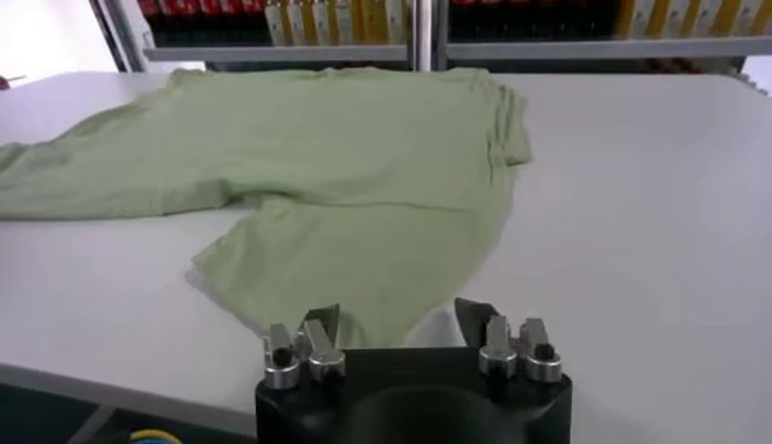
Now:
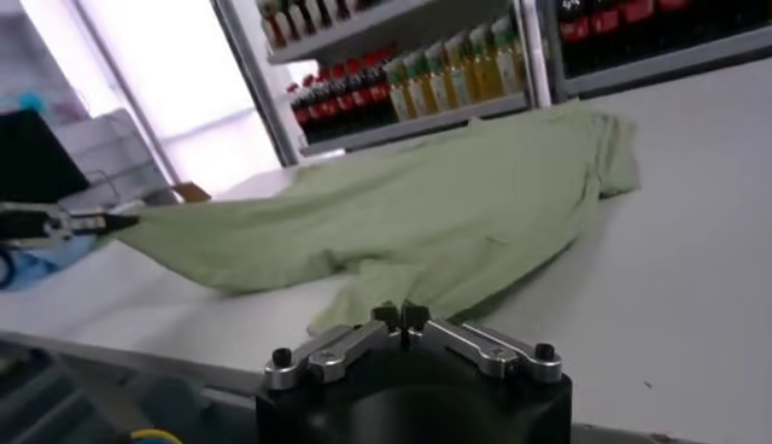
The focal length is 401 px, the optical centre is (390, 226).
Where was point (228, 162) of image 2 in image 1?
[36, 40]
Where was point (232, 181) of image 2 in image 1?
[42, 68]
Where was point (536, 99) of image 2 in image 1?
[417, 55]
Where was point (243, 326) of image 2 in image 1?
[26, 291]
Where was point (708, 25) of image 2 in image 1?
[570, 25]
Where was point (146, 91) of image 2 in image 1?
out of view
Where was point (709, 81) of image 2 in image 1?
[566, 83]
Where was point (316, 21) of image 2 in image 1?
out of view
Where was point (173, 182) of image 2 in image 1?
out of view
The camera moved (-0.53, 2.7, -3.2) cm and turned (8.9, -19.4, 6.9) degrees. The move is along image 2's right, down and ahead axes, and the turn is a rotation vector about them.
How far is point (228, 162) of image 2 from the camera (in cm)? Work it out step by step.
In image 1: (36, 40)
Lens distortion: small
With the camera's turn undone = (36, 40) rotated by (-8.9, 19.4, -6.9) degrees = (226, 165)
Disparity in y = 165 - 162 = 3 px, too small to triangulate
Estimated depth ≈ 276.2 cm
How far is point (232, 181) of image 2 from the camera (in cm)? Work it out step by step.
In image 1: (42, 68)
Lens distortion: small
With the camera's turn undone = (42, 68) rotated by (-8.9, 19.4, -6.9) degrees = (230, 185)
Disparity in y = 185 - 181 = 4 px, too small to triangulate
Estimated depth ≈ 284.6 cm
